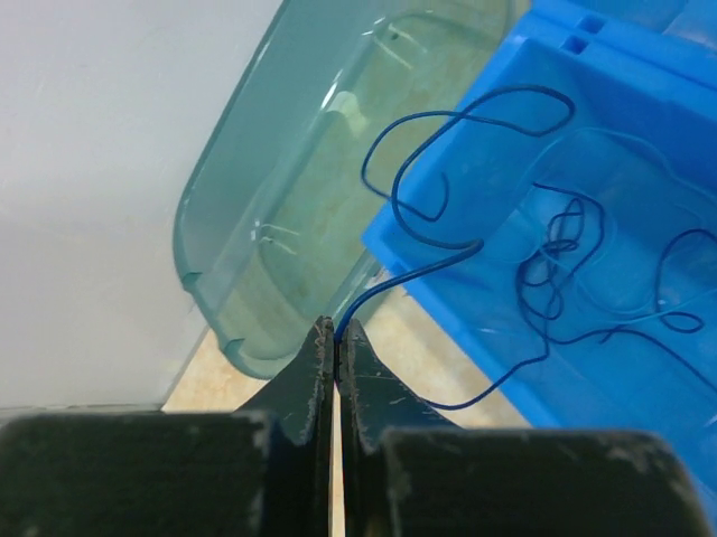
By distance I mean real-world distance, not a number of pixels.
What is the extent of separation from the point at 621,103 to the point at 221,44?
0.333 meters

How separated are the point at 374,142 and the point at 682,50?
10.84 inches

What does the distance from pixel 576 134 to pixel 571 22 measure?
10.1cm

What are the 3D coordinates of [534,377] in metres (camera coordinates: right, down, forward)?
(0.087, 0.054, 0.244)

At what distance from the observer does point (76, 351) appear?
20.29 inches

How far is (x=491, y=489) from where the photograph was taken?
0.033 metres

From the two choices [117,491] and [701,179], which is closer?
[117,491]

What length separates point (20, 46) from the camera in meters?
0.336

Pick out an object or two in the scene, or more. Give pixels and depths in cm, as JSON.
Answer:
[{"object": "teal tub", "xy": [242, 212], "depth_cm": 51.5}]

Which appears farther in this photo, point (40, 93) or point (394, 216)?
point (40, 93)

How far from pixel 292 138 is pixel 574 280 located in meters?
0.309

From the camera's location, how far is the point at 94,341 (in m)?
0.521

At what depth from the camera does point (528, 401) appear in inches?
8.63

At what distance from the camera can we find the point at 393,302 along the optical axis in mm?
407

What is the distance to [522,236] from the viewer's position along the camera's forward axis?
34.1 centimetres

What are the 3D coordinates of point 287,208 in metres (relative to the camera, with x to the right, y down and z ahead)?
(-0.076, -0.063, 0.509)

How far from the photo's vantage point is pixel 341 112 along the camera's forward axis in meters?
0.484

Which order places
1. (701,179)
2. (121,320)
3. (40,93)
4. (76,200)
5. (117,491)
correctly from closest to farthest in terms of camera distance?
(117,491) → (701,179) → (40,93) → (76,200) → (121,320)
